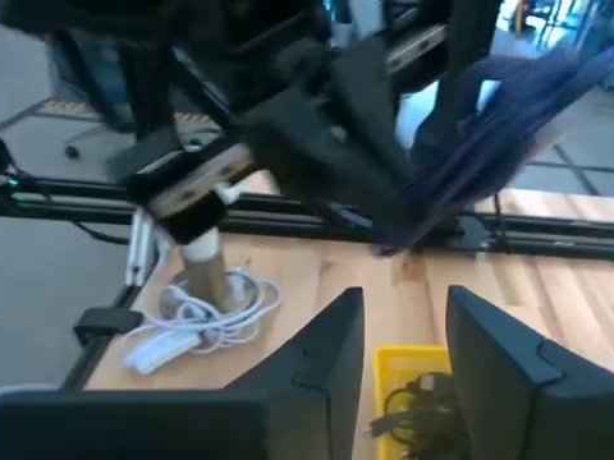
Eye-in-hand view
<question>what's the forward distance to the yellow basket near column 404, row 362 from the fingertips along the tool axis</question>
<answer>214 millimeters</answer>
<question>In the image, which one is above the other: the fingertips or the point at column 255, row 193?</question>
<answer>the point at column 255, row 193</answer>
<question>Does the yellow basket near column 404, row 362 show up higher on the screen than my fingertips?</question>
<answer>no</answer>
